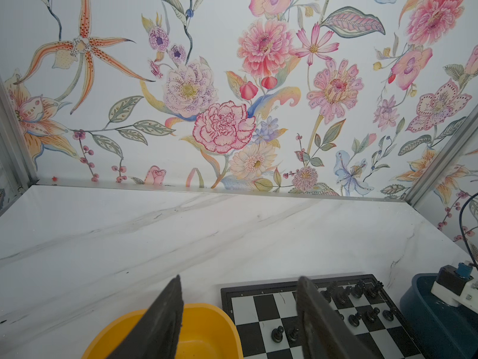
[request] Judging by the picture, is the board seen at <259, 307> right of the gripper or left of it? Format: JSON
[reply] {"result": "right"}
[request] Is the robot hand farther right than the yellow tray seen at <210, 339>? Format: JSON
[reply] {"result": true}
